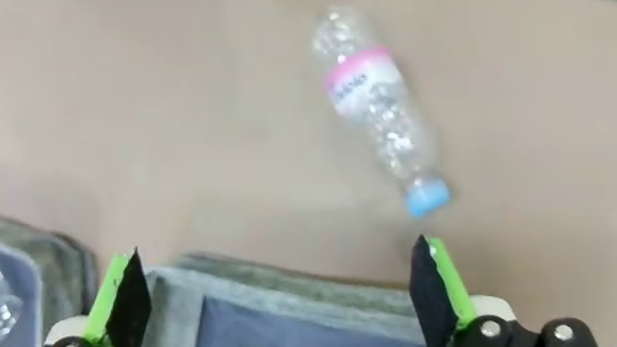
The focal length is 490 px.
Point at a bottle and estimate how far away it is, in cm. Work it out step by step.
Position in the image: (367, 92)
Endpoints: (354, 124), (410, 94)
Size in the image = √((410 - 354)² + (124 - 94)²) = 64 px
Actual size ≈ 4.9 cm
Distance from the camera = focal length × actual size / size in the image = 490 × 4.9 / 64 = 37.5 cm
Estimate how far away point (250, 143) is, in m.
0.42
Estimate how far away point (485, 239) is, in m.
0.34
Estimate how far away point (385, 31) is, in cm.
39.7
